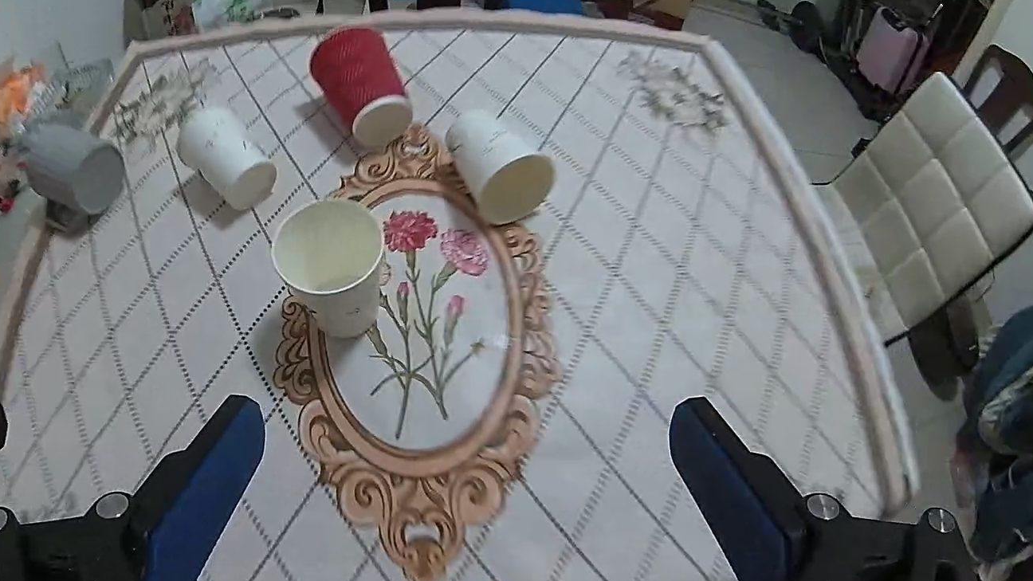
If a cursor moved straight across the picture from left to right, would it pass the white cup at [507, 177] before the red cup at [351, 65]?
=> No
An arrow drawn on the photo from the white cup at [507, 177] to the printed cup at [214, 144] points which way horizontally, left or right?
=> Left
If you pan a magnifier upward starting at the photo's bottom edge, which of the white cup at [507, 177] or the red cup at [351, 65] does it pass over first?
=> The white cup
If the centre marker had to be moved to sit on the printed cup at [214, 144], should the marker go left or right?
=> Left
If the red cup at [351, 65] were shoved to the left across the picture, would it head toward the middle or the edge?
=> The edge
